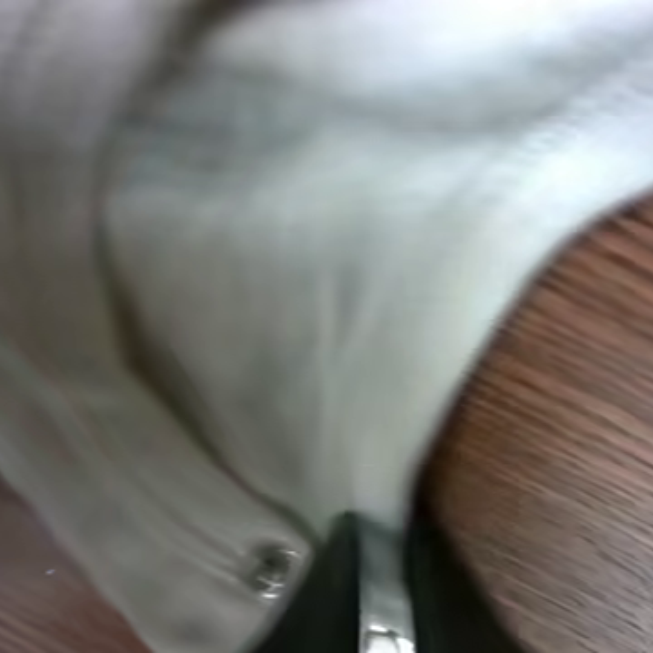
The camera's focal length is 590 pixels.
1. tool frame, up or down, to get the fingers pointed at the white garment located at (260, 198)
up
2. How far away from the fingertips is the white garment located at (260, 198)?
approx. 5.7cm
